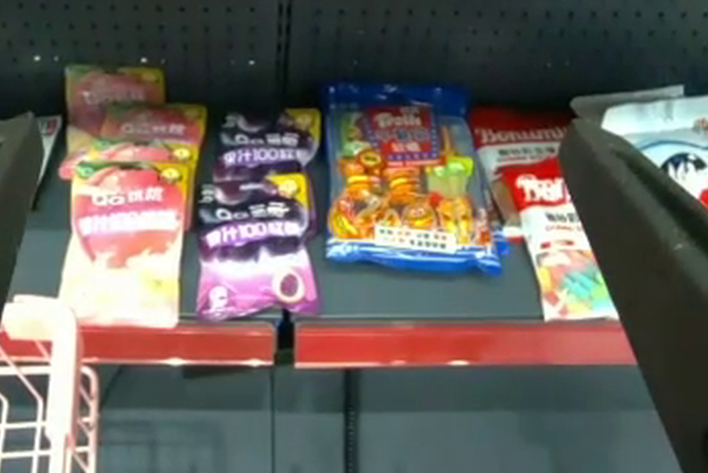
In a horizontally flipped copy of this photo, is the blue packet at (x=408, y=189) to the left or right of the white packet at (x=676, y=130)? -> right
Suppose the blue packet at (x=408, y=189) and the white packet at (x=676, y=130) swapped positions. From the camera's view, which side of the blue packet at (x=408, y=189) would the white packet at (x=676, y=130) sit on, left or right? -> left
